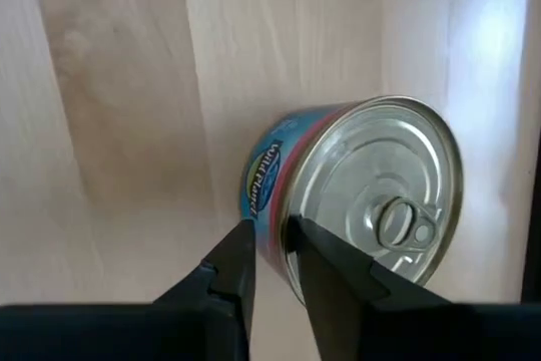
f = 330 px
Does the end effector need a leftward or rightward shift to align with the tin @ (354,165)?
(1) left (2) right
(2)
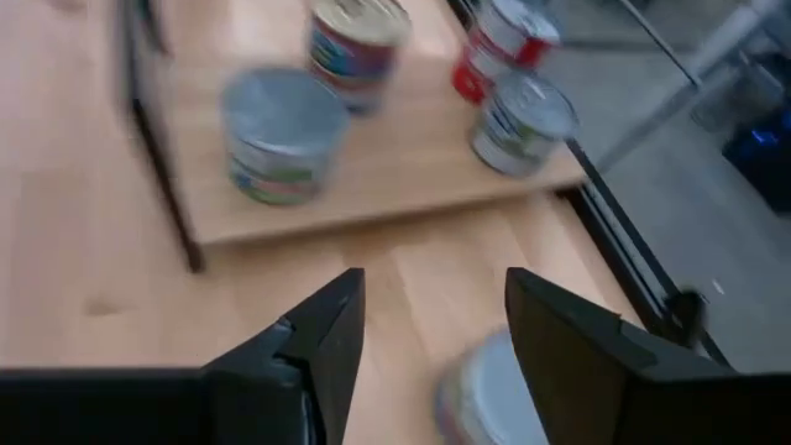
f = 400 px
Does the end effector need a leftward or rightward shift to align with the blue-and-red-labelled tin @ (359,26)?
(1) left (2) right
(1)
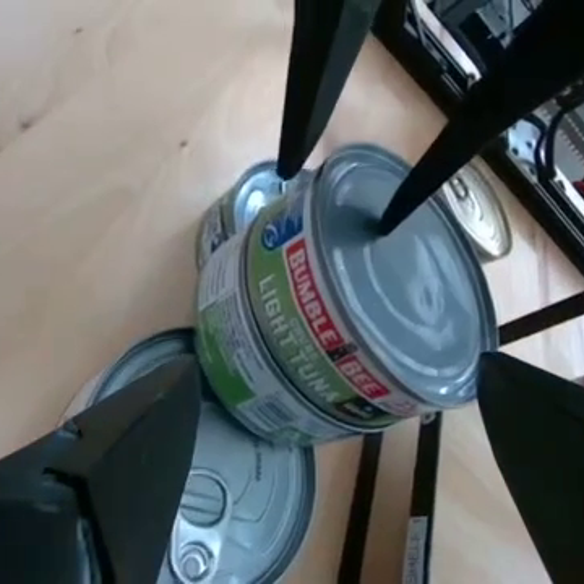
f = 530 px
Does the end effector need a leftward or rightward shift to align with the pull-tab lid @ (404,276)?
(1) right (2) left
(1)
